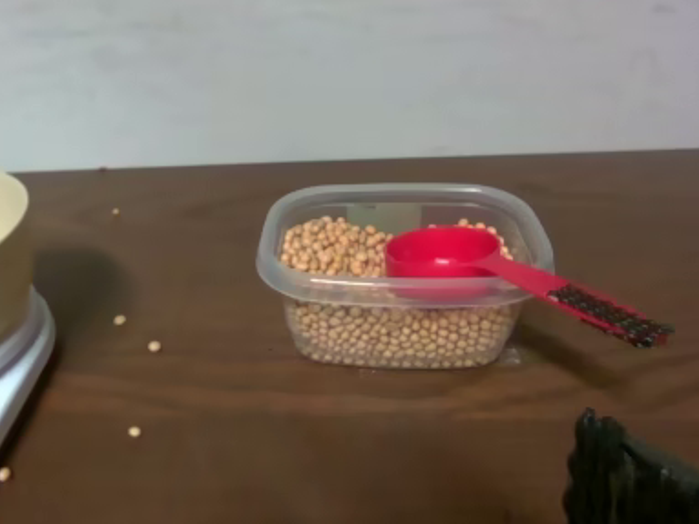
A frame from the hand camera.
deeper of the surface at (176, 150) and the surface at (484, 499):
the surface at (176, 150)
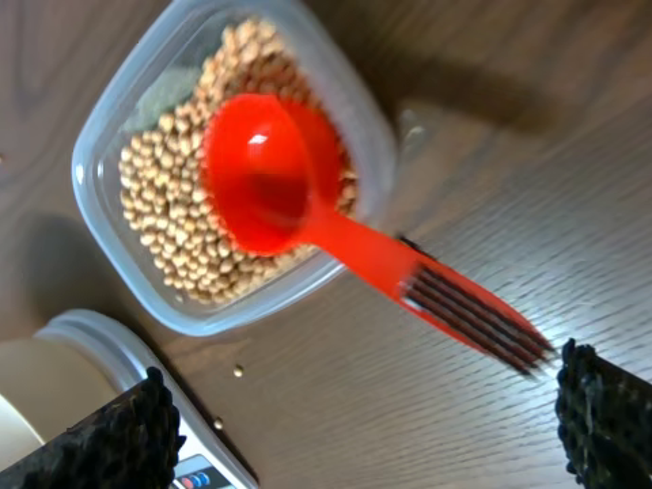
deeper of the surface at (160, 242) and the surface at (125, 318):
the surface at (125, 318)
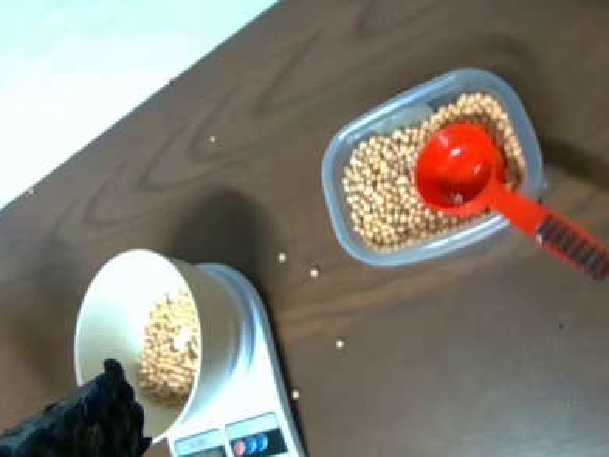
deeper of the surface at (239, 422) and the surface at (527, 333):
the surface at (239, 422)
